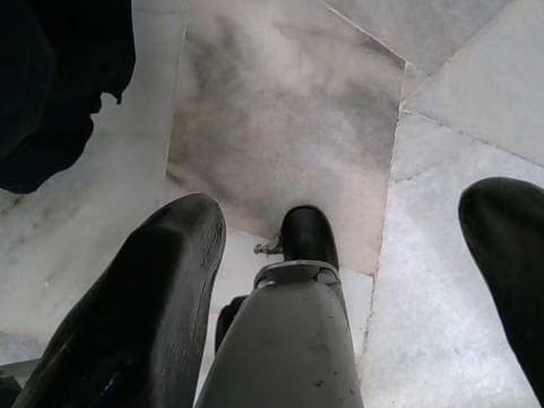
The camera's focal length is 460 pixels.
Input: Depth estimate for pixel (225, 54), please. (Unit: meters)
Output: 0.635 meters or so.
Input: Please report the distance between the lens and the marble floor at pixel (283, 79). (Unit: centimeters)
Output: 62.8 centimeters, roughly.
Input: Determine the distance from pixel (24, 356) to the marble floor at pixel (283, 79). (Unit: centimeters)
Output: My estimate is 56.5 centimeters.
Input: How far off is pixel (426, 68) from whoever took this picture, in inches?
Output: About 23.9 inches.
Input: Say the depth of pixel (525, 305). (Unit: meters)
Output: 0.082 meters, roughly.
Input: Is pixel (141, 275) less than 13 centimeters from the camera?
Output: Yes.
